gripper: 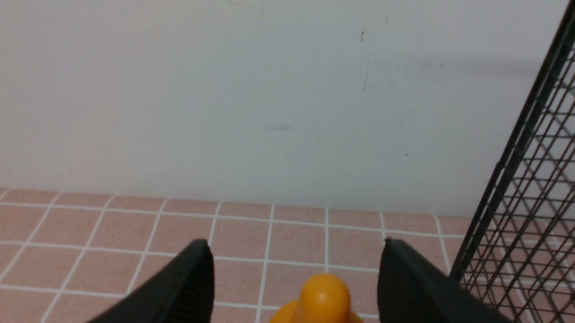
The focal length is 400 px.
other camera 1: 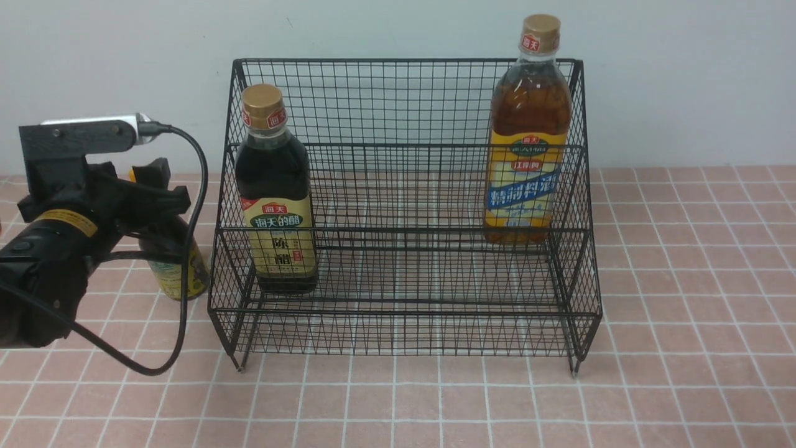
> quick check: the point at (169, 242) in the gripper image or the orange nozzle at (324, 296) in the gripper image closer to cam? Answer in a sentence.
Pretty sure it's the orange nozzle at (324, 296) in the gripper image.
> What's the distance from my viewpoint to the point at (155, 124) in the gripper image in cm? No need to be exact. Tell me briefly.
About 32 cm.
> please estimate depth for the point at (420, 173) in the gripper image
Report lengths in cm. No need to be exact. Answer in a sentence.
It's 34 cm away.
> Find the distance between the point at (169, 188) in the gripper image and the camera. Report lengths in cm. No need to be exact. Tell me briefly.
37 cm or so.
